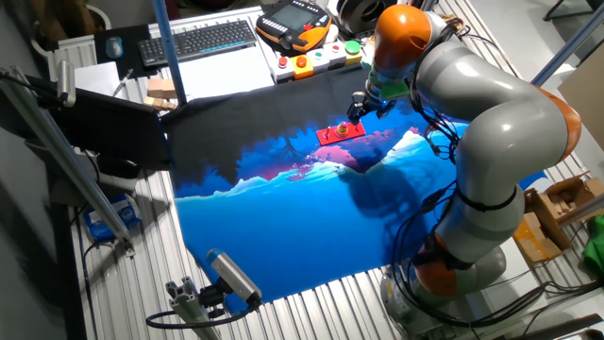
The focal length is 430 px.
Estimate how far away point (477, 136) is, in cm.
71.8
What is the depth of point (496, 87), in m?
0.799
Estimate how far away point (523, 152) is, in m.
0.694
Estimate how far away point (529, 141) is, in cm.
69.2
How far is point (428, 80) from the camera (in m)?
0.866
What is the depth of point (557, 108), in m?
0.723
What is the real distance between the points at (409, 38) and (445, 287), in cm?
55.7
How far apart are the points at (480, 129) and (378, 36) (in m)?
0.393
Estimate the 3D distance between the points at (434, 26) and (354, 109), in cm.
32.8
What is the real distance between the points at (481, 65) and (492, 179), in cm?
23.7
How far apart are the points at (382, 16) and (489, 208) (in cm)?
48.7
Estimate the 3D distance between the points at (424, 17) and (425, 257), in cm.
54.2
